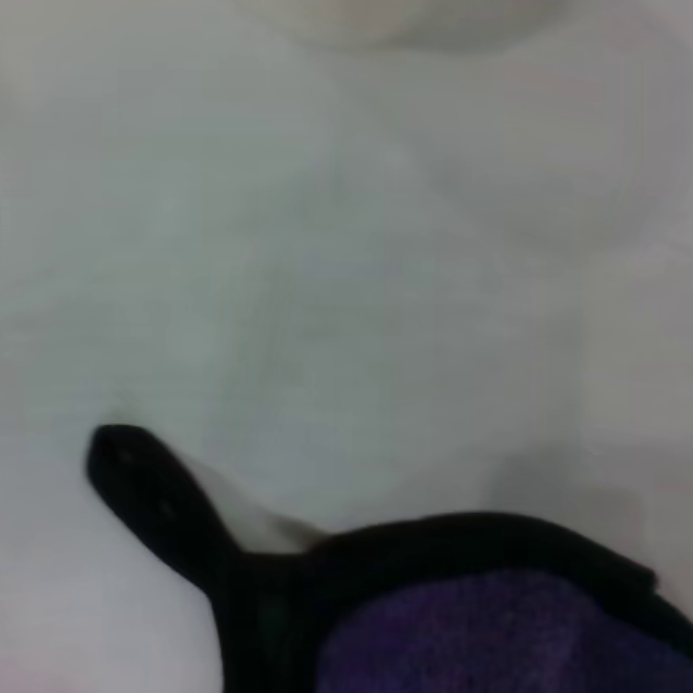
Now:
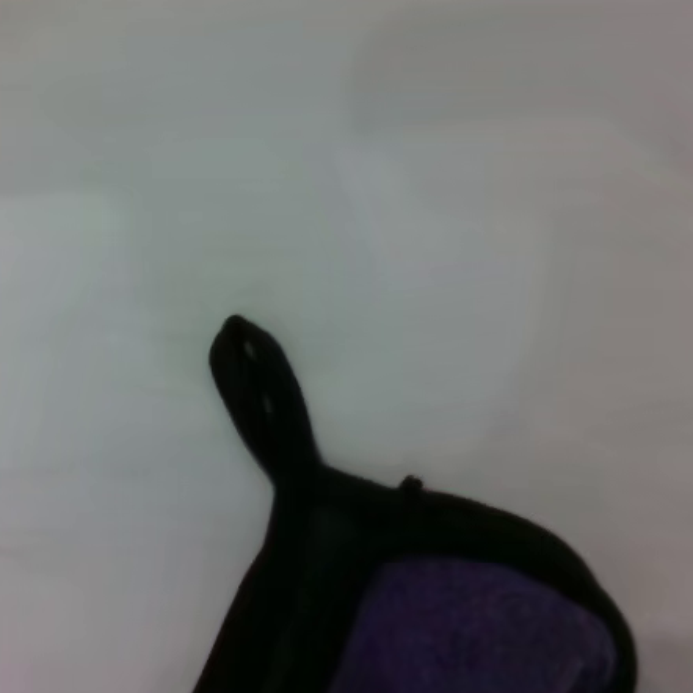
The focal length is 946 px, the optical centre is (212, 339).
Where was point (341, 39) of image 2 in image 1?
out of view
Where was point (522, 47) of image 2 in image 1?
out of view
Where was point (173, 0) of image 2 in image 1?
out of view
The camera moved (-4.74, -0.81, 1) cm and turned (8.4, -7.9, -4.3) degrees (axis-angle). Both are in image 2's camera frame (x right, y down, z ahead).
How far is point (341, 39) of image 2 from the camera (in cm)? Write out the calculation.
Match in image 1: out of view, so can't triangulate
Depth ≈ 27.2 cm
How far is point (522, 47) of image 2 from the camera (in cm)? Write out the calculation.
Match in image 1: out of view, so can't triangulate
Depth ≈ 26.5 cm
